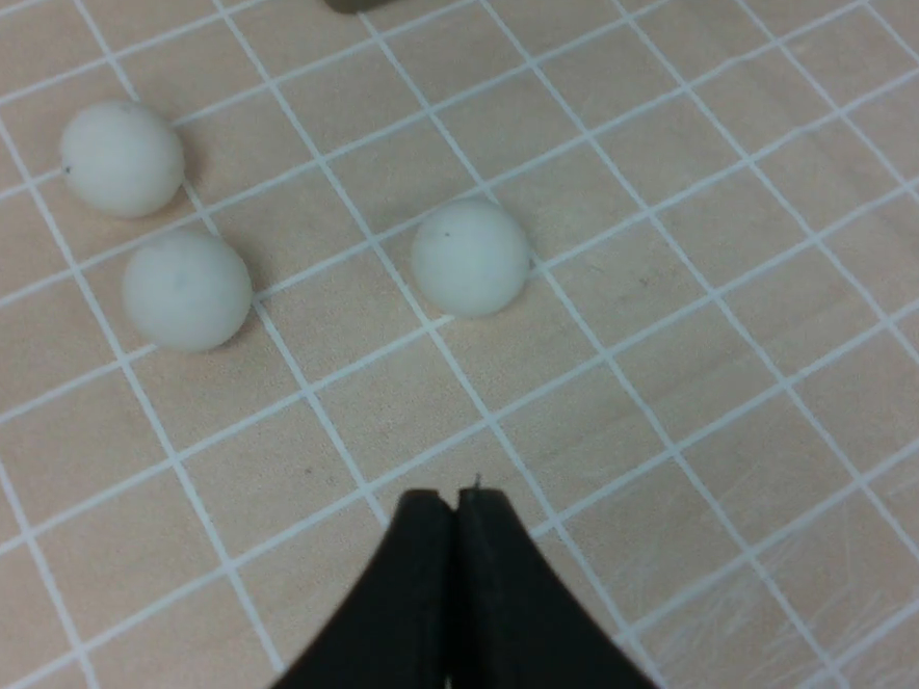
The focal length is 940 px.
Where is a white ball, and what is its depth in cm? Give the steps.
Pixel: (121, 147)
Edges: (122, 102), (122, 217)
Span in the image = 217 - 102 = 115 px
Real span ~ 3.8 cm
Depth = focal length * real span / span in the image = 940 * 3.8 / 115 = 31.1 cm
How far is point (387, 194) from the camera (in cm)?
34.4
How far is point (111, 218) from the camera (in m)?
0.333
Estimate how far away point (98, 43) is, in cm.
36.3
